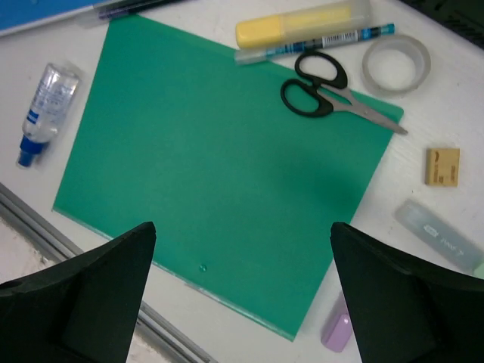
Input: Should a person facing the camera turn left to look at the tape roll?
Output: yes
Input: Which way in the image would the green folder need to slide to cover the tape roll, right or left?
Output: right
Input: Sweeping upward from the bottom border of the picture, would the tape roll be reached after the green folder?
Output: yes
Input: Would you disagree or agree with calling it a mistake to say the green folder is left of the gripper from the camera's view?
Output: disagree
